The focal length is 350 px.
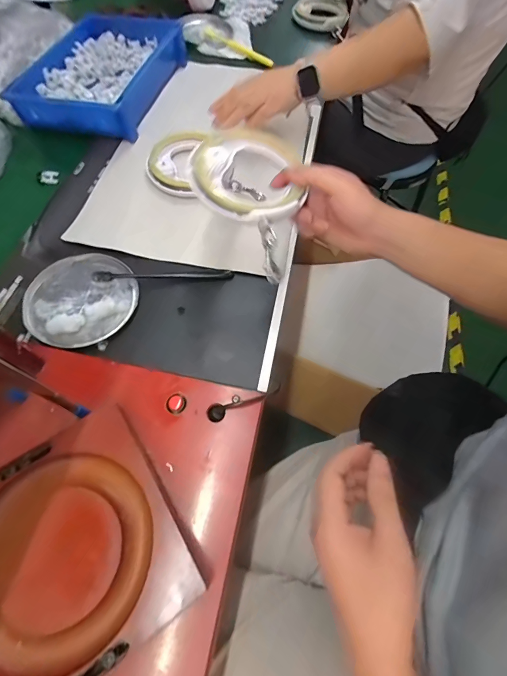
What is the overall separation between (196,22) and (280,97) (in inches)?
16.19

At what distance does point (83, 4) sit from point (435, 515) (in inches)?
65.61

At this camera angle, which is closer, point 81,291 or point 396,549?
point 396,549

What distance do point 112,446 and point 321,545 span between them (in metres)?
0.189

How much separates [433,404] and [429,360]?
11.90 inches

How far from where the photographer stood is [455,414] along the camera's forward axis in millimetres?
413

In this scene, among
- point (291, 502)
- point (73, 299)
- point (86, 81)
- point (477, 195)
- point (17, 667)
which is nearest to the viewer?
point (17, 667)

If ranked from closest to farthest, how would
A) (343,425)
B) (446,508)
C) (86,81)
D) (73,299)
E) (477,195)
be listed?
(446,508) < (73,299) < (86,81) < (343,425) < (477,195)

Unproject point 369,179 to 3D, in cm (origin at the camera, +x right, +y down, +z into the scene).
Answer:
(34.5, -47.1, 97.0)

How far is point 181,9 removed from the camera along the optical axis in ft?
2.753

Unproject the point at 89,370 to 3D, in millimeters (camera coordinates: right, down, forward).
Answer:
(-163, 30, 356)

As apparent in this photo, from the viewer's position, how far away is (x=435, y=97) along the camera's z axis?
73.3 cm

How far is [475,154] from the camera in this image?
1325mm

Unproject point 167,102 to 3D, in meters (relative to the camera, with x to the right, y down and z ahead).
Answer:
(-0.183, -0.504, 0.696)

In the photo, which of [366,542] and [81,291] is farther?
[81,291]

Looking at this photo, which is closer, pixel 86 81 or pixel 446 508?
pixel 446 508

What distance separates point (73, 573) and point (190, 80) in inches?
32.10

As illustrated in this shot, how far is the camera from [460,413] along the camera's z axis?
1.351ft

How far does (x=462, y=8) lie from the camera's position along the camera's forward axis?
46.2 cm

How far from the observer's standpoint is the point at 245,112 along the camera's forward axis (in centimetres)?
53.8

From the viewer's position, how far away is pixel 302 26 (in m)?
0.741

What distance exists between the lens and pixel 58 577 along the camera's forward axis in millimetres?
266

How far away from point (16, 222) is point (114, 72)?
353 mm
